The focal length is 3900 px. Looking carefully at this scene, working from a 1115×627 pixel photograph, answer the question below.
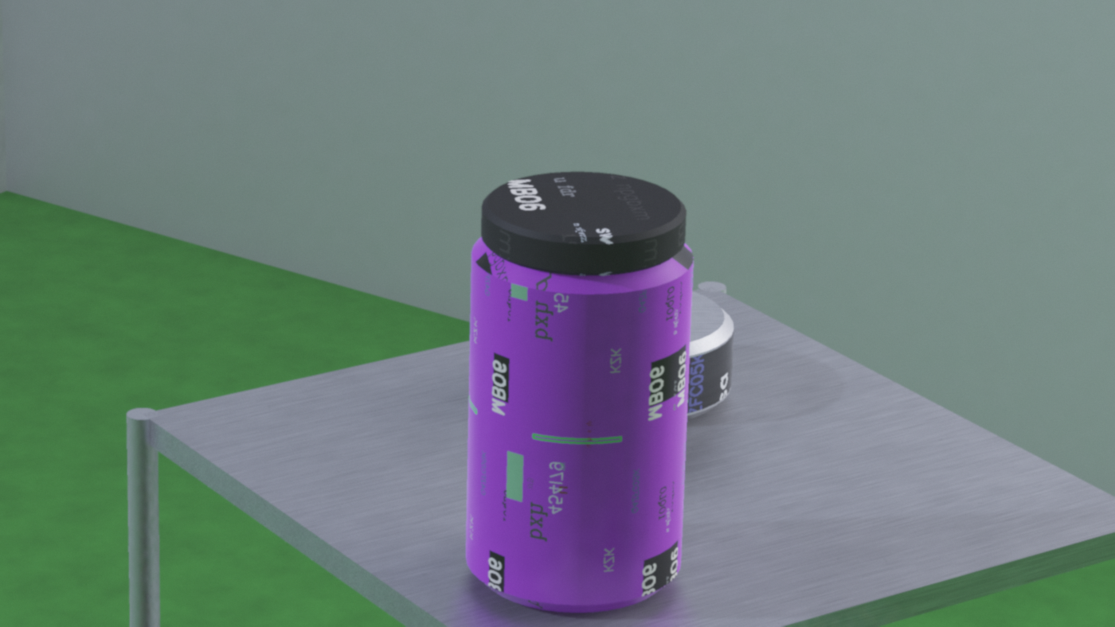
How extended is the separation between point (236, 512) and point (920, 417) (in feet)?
9.424

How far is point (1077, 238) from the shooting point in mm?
4469

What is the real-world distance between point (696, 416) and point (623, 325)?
0.230m

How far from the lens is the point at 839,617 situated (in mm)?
1464

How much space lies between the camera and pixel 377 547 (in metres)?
1.504

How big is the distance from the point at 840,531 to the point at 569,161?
10.981 feet

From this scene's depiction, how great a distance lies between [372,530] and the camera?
1.519 m

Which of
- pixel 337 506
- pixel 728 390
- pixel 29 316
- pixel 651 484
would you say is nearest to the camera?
pixel 651 484

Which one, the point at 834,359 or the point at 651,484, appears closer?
the point at 651,484

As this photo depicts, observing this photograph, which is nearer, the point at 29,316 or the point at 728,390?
the point at 728,390

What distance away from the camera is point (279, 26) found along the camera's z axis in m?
5.077

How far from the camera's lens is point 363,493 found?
5.089 ft

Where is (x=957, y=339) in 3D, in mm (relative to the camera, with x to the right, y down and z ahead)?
(473, 31, 4604)

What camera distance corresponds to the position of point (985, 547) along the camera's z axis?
59.81 inches

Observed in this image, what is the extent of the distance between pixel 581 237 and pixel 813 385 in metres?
0.294

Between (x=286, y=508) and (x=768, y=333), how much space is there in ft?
0.929

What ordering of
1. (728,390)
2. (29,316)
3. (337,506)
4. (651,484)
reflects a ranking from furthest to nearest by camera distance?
(29,316), (728,390), (337,506), (651,484)

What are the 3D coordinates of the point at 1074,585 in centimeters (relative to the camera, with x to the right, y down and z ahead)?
(57.6, 30.3, 433.5)

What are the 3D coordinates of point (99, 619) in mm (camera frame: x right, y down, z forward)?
(-492, 329, 4191)

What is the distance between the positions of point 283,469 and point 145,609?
117mm

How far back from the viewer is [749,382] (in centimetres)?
167.1

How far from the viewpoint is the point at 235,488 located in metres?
1.563

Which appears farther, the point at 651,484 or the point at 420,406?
the point at 420,406
